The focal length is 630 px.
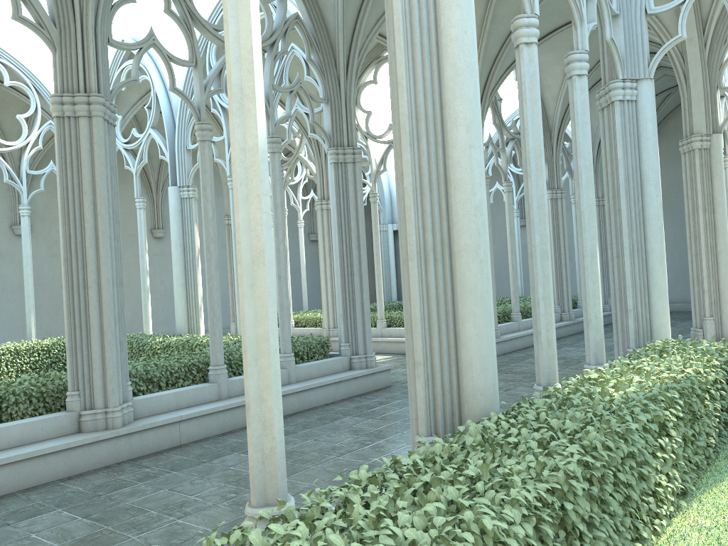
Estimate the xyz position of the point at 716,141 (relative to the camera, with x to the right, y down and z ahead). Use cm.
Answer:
(629, -236, 1126)

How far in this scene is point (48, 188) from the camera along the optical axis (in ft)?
63.5

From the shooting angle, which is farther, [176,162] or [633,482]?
[176,162]

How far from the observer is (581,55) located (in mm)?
6526

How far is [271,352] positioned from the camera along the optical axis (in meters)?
2.93

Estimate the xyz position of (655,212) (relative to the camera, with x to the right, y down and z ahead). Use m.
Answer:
(3.54, -0.73, 7.64)

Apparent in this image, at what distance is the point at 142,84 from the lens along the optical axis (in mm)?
15861

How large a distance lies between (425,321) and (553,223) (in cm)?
1468

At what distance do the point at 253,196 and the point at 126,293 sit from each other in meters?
19.8

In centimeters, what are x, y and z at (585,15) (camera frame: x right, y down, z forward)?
(230, -268, 656)

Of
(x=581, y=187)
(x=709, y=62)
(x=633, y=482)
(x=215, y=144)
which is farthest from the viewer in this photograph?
(x=215, y=144)

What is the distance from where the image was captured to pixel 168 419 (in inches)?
289

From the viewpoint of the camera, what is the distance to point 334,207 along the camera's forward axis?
10.5 meters

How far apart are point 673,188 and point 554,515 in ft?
77.2

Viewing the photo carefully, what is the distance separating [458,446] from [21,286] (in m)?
18.6

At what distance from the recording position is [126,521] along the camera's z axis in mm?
5071

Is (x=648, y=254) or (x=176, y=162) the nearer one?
(x=648, y=254)

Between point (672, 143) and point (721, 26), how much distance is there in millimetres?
13199

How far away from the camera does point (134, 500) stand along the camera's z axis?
18.3 ft

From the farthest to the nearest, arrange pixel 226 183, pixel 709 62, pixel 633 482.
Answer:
pixel 226 183
pixel 709 62
pixel 633 482

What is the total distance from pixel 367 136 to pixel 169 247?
983cm

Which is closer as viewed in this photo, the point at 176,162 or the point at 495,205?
the point at 176,162

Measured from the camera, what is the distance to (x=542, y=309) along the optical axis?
5.53 meters
